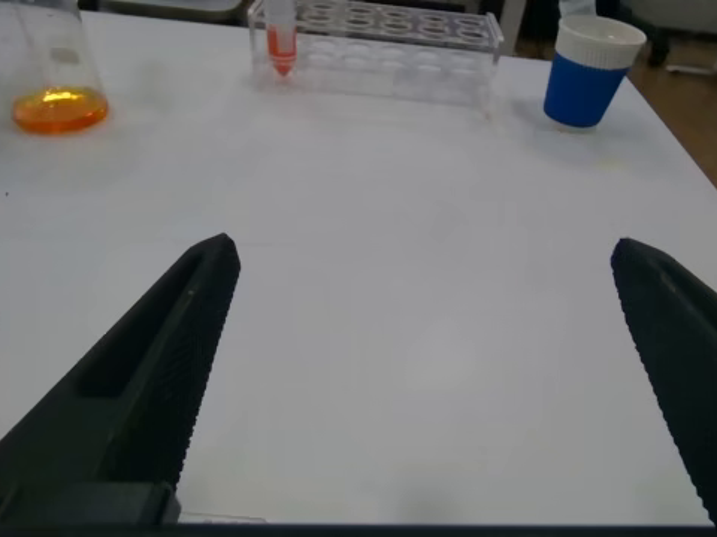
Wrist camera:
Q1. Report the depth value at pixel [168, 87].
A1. 495 mm

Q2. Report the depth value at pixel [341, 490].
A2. 220 mm

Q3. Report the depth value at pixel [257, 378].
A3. 261 mm

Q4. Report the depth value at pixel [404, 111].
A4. 487 mm

